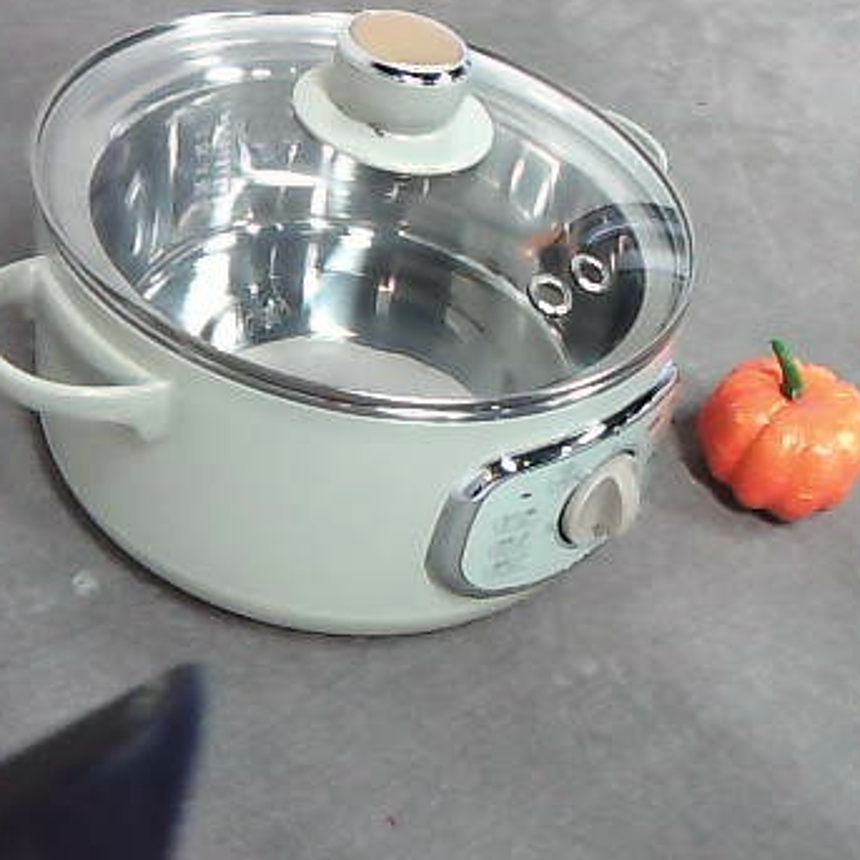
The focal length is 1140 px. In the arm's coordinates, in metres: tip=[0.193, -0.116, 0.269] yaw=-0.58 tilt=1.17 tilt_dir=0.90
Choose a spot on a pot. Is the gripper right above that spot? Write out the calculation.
Pot: pixel (304, 480)
Where the gripper would land: below the image
Error right in the image ≈ -0.046 m
Error up in the image ≈ 0.180 m
Image right, in the arm's axes = (cos(yaw), sin(yaw)) = (cos(-0.58), sin(-0.58)) = (0.836, -0.548)
Image up, in the arm's axes = (-sin(yaw), cos(yaw)) = (0.548, 0.836)
Move = error right × image right + error up × image up = -0.046 × (0.836, -0.548) + 0.180 × (0.548, 0.836) = (0.060, 0.176) m
Goal = tip + move = (0.193, -0.116) + (0.060, 0.176) = (0.253, 0.060) m
Distance to move = √(0.060² + 0.176²) = 0.186 m
Lined up (within 0.02 m)? 0.186 ≥ 0.02, so no
